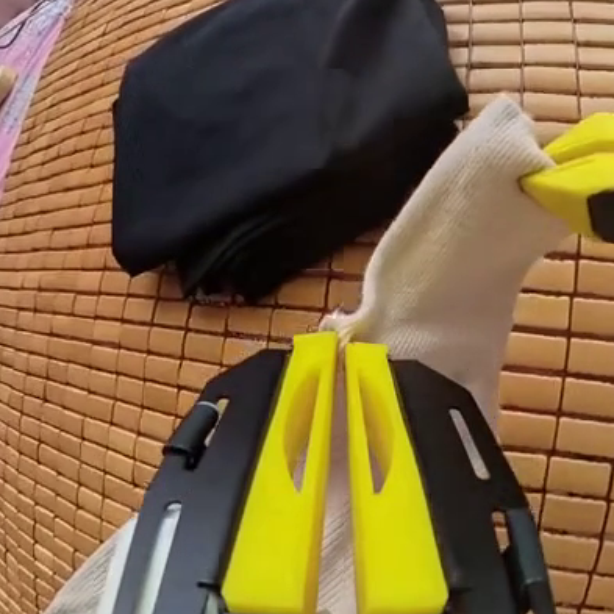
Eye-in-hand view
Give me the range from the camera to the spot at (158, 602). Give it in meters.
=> 0.057
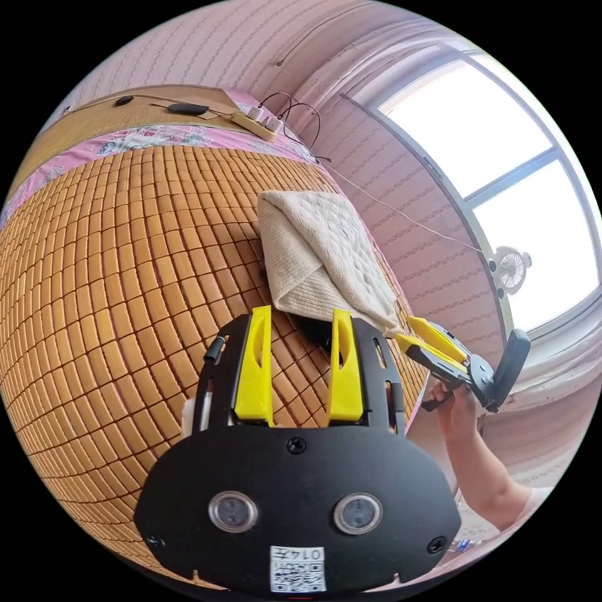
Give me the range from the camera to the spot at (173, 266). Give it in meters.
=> 0.222
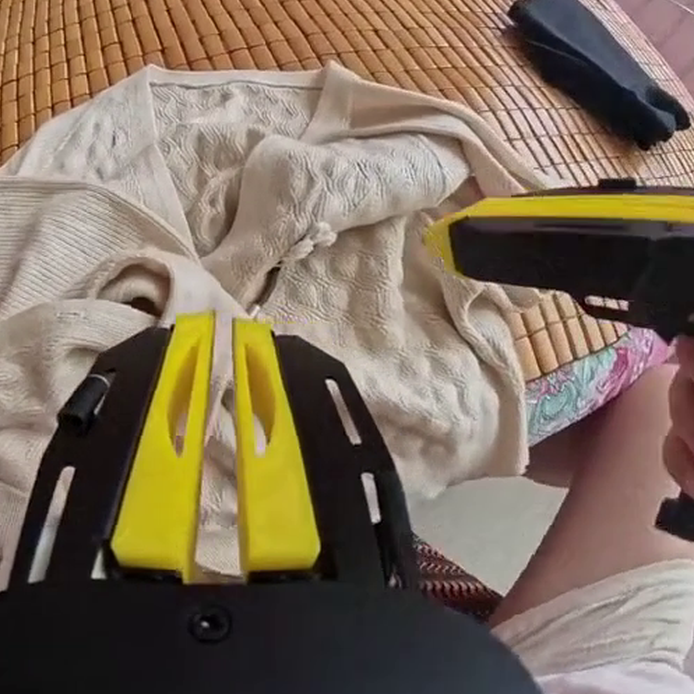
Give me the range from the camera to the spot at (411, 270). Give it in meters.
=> 0.323
